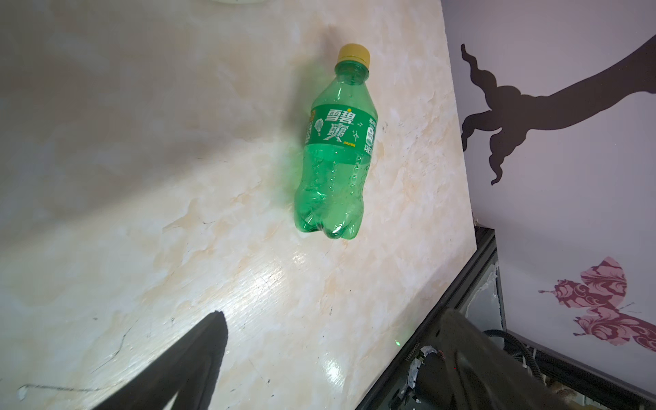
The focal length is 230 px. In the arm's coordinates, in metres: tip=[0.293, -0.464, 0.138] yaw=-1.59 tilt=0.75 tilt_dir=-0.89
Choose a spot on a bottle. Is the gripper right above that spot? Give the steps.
Bottle: at (329, 204)
Spot straight below the gripper: (244, 258)
Error right in the image: about 0.051 m
Error up in the image: about 0.044 m
Image right, in the arm's axes = (cos(yaw), sin(yaw)) = (cos(-1.59), sin(-1.59)) = (-0.019, -1.000)
Image up, in the arm's axes = (-sin(yaw), cos(yaw)) = (1.000, -0.019)
Move = error right * image right + error up * image up = 0.051 * (-0.019, -1.000) + 0.044 * (1.000, -0.019) = (0.043, -0.052) m
New position = tip + move = (0.293, -0.464) + (0.043, -0.052) = (0.336, -0.516) m
Distance to move = sqrt(0.043^2 + (-0.052)^2) = 0.067 m
Lined up (within 0.02 m)? 0.067 >= 0.02, so no
